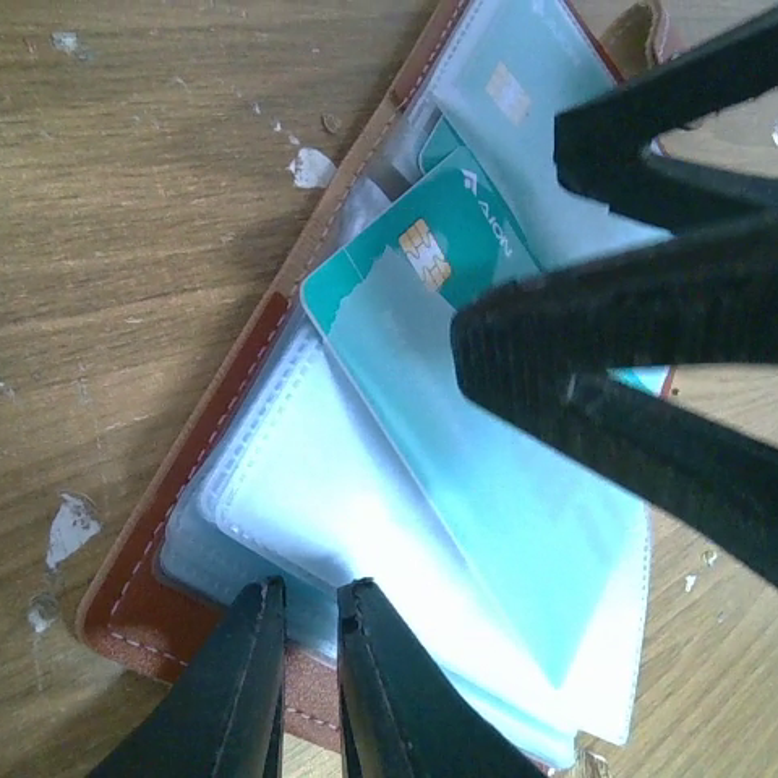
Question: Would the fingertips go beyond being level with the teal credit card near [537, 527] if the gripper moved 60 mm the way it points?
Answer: Yes.

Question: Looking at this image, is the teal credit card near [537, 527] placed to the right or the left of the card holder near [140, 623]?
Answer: Right.

